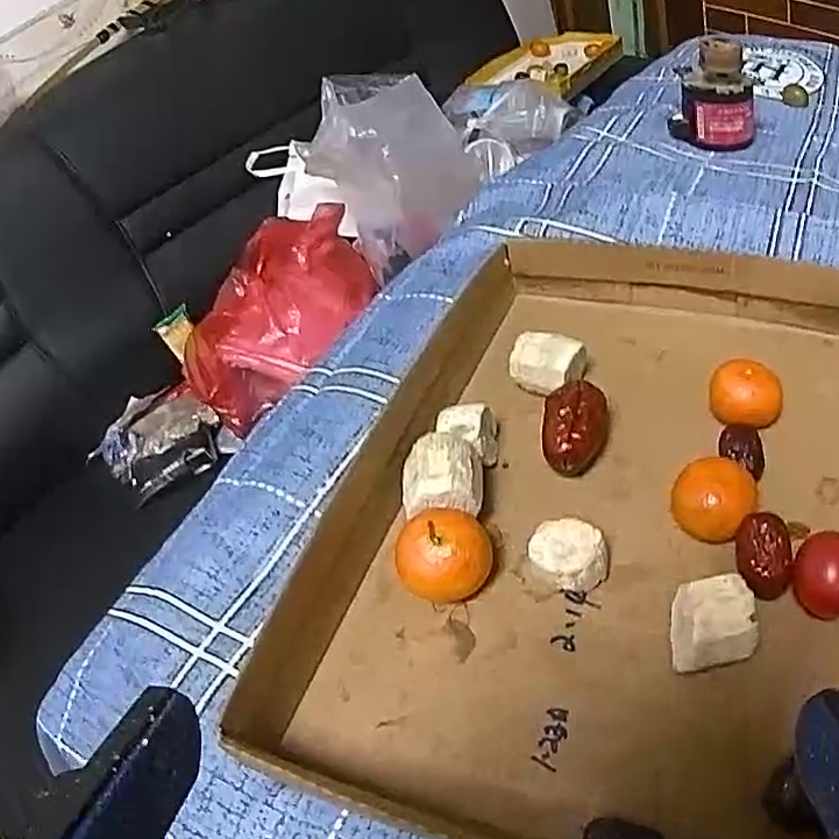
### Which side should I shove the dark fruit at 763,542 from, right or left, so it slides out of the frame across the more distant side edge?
right

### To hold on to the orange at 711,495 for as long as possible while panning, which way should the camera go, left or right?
right

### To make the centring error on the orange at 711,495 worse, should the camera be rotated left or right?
left

